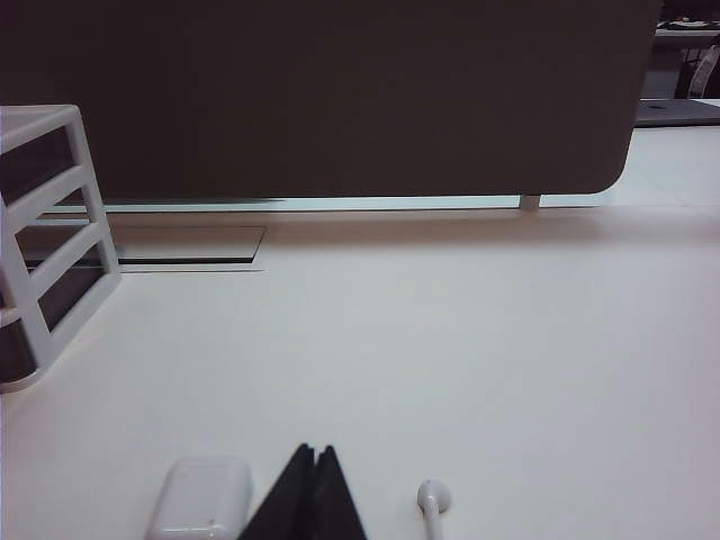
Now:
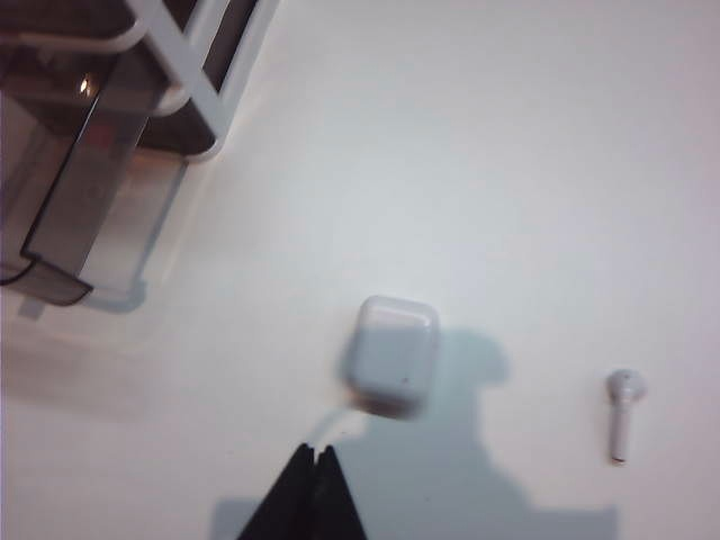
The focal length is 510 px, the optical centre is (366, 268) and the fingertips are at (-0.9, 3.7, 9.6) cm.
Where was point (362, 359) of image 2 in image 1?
[165, 510]
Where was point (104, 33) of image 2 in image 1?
out of view
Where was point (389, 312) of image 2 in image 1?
[197, 463]
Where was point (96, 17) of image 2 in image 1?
out of view
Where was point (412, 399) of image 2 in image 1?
[219, 537]
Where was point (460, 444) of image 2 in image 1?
out of view
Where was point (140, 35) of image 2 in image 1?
out of view
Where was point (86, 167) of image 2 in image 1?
out of view
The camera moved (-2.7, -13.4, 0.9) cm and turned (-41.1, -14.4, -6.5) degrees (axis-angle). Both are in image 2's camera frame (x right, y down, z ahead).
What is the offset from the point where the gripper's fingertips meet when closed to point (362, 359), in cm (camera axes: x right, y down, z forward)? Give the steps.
Match in image 1: (165, 510)
Lens distortion: small
Corrected for the turn = (165, 510) rotated by (41.1, 14.4, 6.5) degrees = (310, 106)
Parallax in y = 106 - 359 = -253 px
Pixels from centre = 106 - 268 = -162 px
Depth = (focal length * move down - pixels from centre * move ahead) / parallax = (510 * (-13.4) - (-162) * 0.9) / (-253) = (-6834 - (-145.8)) / (-253) = -6688.2 / (-253) = 26.4 cm
Right of the camera = (x - centre x) * depth / focal length = (362 - 366) * 26.4 / 510 = -0.2 cm
Down from the camera = (y - centre y) * depth / focal length = (359 - 268) * 26.4 / 510 = 4.7 cm
Offset = (right, down, depth) - fingertips = (-0.2, 4.7, 26.4) - (-0.9, 3.7, 9.6) = (0.7, 1.0, 16.8) cm
Would closing now pinch that exact spot? no
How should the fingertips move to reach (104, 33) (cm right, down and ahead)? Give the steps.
Match in image 1: out of view, so can't triangulate
Estimated depth ~ 24.7 cm
Right of the camera = (x - centre x) * depth / focal length = (104 - 366) * 24.7 / 510 = -12.7 cm
Down from the camera = (y - centre y) * depth / focal length = (33 - 268) * 24.7 / 510 = -11.4 cm
Offset = (right, down, depth) - fingertips = (-12.7, -11.4, 24.7) - (-0.9, 3.7, 9.6) = (-11.8, -15.1, 15.1) cm
Would closing now pinch that exact spot? no
